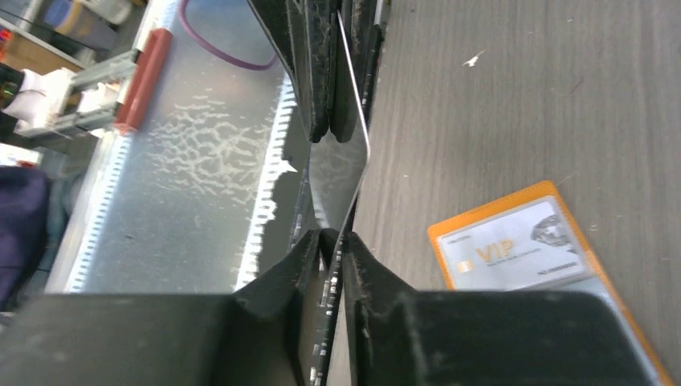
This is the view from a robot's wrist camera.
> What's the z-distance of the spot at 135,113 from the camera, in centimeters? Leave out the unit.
60.8
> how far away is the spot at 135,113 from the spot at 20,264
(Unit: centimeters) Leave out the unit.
53.7
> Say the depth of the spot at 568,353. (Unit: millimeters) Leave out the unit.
31
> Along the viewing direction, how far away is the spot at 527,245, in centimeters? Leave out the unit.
25.8
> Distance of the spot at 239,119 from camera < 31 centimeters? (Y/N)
N.
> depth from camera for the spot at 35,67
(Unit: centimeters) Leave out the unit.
289.5
